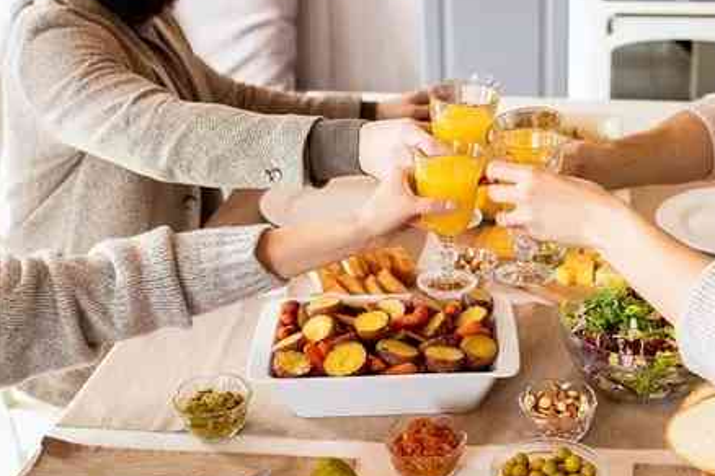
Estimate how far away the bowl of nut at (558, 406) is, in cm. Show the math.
Edges: (518, 404), (597, 404)
Actual size ≈ 9.3 cm
Size in pixels = 597 − 518 = 79 px
Focal length ≈ 1170 px
Distance from the camera = focal length × actual size ÷ size in pixels = 1170 × 9.3 ÷ 79 = 137.7 cm
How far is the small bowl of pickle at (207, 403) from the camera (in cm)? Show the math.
Edges: (173, 401), (249, 401)
Actual size ≈ 9.1 cm
Size in pixels = 249 − 173 = 76 px
Distance from the camera = focal length × actual size ÷ size in pixels = 1170 × 9.1 ÷ 76 = 140.1 cm
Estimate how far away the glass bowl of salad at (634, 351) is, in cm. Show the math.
Edges: (602, 288), (649, 402)
Actual size ≈ 15.2 cm
Size in pixels = √((649 − 602)² + (402 − 288)²) = 123 px
Distance from the camera = focal length × actual size ÷ size in pixels = 1170 × 15.2 ÷ 123 = 144.6 cm
